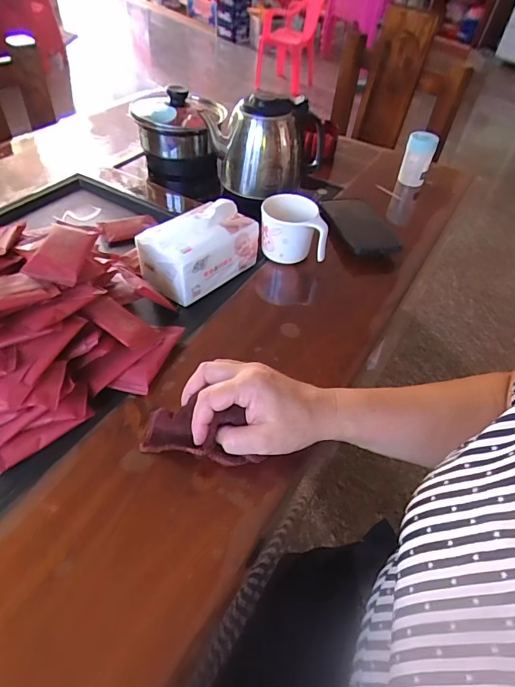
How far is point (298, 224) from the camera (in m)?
0.55
